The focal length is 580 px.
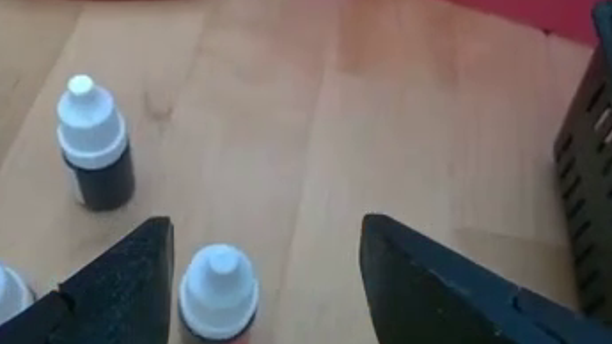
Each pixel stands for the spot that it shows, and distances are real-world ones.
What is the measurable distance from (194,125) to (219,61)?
0.095 ft

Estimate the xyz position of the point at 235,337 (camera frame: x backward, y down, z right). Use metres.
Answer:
(-0.131, 0.037, -0.016)

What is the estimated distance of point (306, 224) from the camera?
0.174m

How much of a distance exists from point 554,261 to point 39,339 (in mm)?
156

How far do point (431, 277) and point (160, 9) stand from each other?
6.48 inches

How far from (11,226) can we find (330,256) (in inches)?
3.68

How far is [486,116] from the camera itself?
0.205 meters

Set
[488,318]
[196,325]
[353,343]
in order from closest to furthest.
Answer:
[488,318] < [196,325] < [353,343]

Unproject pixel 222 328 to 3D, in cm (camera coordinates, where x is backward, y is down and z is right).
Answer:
(-12.5, 3.4, -1.8)

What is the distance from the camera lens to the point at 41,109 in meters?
0.180

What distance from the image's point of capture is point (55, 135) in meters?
0.176

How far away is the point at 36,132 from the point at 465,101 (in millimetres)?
145

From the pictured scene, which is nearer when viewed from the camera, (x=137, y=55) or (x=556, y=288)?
(x=556, y=288)

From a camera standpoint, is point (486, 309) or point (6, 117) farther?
point (6, 117)

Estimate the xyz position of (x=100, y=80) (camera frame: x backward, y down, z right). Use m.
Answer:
(-0.189, -0.032, -0.071)

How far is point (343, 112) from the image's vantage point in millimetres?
197

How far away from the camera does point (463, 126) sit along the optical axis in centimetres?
20.2

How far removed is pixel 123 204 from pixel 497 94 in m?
0.133

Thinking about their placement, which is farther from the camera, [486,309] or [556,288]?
[556,288]

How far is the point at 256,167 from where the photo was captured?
0.181 m

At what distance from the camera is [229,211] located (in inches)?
6.78

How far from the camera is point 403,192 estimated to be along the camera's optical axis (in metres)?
0.185

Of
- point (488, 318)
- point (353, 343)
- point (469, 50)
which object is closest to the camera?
point (488, 318)
